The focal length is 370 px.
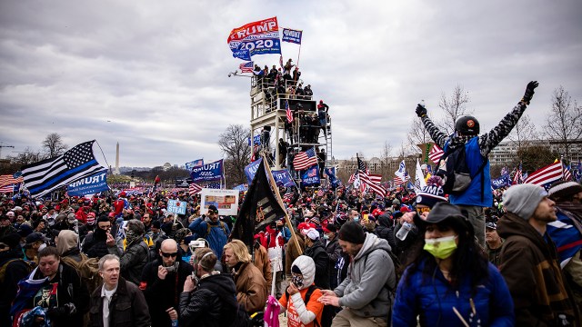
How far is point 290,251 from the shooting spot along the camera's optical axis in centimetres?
682

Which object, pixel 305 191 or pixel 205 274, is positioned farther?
pixel 305 191

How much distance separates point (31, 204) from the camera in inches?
794

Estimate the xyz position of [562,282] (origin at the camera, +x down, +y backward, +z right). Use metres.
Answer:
(0.87, -2.69, 1.99)

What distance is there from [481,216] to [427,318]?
228 centimetres

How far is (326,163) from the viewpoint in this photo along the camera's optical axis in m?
28.5

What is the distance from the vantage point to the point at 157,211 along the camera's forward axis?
53.9 ft

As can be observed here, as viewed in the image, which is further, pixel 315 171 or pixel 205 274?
pixel 315 171

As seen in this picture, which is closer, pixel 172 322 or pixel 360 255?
pixel 360 255

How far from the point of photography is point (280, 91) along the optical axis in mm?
29078

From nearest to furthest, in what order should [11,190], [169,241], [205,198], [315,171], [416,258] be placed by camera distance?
[416,258] → [169,241] → [205,198] → [315,171] → [11,190]

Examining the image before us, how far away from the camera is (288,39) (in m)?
29.7

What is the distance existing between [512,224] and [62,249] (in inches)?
206

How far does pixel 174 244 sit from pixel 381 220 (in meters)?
5.18

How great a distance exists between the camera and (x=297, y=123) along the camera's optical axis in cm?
2777

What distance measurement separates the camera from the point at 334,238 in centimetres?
709

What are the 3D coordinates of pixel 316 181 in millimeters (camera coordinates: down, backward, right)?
(947, -19625, 1336)

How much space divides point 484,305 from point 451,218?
54cm

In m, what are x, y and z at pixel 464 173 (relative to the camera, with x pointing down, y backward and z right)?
(0.11, -4.05, 1.91)

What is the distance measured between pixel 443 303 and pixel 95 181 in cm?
1159

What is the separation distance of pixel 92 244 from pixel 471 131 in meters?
6.74

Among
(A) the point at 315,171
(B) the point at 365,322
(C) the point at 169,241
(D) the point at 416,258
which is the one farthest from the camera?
(A) the point at 315,171

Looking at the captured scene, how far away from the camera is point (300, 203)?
19.6 metres
